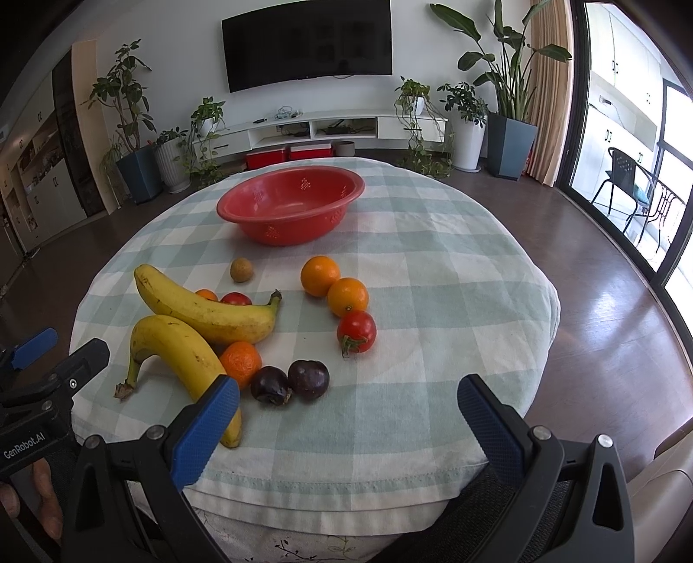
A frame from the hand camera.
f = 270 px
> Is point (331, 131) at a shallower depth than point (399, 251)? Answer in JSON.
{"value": false}
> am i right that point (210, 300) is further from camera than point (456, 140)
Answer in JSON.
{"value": false}
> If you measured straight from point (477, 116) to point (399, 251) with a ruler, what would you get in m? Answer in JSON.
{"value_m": 1.91}
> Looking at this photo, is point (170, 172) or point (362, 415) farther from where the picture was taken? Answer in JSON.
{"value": "point (170, 172)"}
